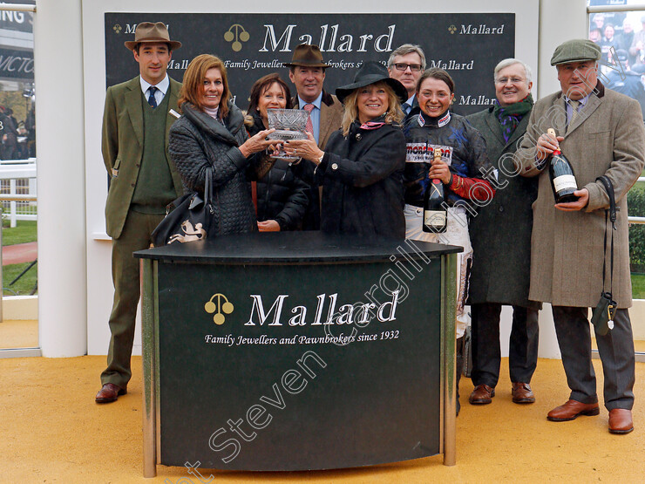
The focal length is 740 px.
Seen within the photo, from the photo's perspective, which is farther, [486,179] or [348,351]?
[486,179]

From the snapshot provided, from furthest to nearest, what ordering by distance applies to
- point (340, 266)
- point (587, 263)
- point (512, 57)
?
1. point (512, 57)
2. point (587, 263)
3. point (340, 266)

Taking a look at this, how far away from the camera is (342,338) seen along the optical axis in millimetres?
3325

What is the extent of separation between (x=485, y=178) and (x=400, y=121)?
23.9 inches

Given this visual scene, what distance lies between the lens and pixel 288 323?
10.8 ft

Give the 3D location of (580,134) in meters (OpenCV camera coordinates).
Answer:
(1.44, -0.60, 4.13)

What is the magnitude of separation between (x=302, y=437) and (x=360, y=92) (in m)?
1.92

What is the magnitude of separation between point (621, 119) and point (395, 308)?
1749 millimetres

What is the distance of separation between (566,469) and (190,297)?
1966 mm

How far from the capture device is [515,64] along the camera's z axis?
4.48 metres

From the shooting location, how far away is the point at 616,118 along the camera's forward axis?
13.3 feet

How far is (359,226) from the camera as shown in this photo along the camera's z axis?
4102 millimetres

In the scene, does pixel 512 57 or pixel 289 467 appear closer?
pixel 289 467

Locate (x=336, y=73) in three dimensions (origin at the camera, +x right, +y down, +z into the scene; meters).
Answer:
(0.11, -1.34, 5.91)

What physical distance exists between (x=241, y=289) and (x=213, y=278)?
13cm

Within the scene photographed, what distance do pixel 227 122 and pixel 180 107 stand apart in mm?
277

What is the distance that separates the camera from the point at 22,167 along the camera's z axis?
6088 millimetres

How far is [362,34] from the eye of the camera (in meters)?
5.86

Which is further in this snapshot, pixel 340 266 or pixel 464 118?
pixel 464 118

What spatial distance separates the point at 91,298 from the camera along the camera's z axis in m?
6.03

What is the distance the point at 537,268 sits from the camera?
4.28 meters

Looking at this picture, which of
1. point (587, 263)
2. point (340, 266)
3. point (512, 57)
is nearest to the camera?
point (340, 266)

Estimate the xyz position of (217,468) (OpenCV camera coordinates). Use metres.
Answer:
(-0.48, 1.03, 3.38)
